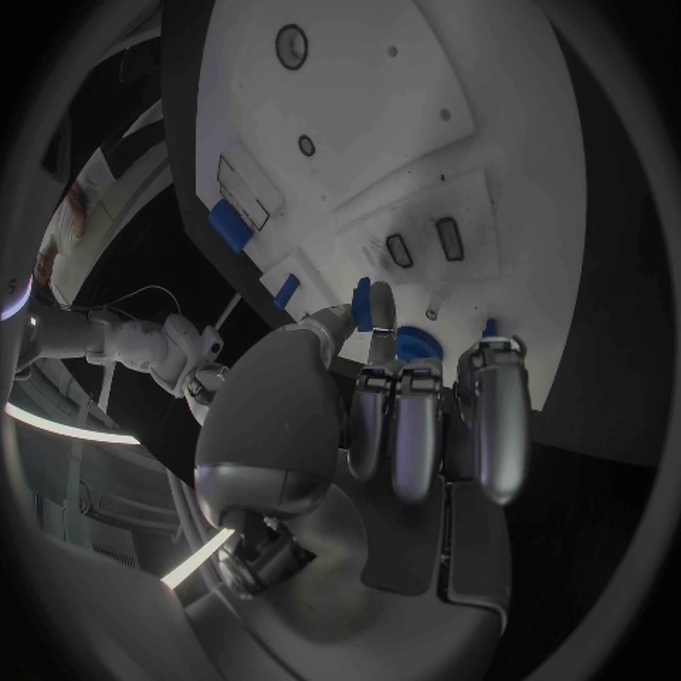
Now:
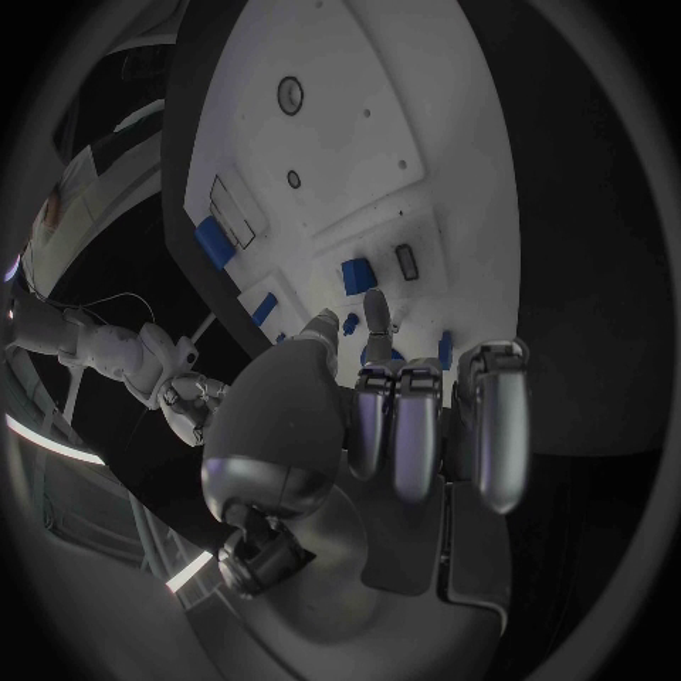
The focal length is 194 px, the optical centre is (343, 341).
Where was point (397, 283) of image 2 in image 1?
[437, 263]
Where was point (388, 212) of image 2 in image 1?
[425, 177]
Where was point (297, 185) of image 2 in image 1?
[311, 152]
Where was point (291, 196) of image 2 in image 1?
[305, 165]
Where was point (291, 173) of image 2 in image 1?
[303, 139]
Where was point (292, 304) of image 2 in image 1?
[316, 285]
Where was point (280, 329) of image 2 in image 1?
[304, 311]
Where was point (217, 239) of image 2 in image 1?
[231, 222]
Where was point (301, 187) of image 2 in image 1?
[316, 154]
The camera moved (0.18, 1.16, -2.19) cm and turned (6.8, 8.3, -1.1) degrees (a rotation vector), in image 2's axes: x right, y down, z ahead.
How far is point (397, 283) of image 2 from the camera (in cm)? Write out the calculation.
Same point in image 1: (437, 263)
Lens distortion: too large to triangulate
Depth by eye ≈ 15.0 cm
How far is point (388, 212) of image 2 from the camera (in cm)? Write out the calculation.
Same point in image 1: (425, 177)
Lens distortion: too large to triangulate
Depth by eye ≈ 12.3 cm
